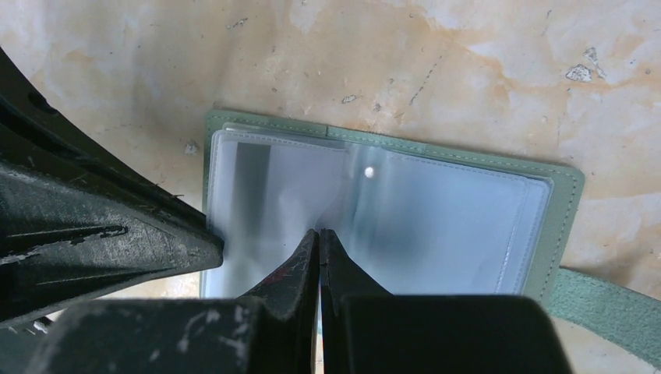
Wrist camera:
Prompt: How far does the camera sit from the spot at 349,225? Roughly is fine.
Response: Approx. 15 centimeters.

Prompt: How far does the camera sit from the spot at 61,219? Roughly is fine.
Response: Approx. 11 centimeters.

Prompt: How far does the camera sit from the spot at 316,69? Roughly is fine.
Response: Approx. 15 centimeters.

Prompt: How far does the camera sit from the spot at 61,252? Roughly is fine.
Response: Approx. 11 centimeters.

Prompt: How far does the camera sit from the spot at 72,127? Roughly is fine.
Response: Approx. 12 centimeters.

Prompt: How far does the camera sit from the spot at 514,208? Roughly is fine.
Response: Approx. 13 centimeters.

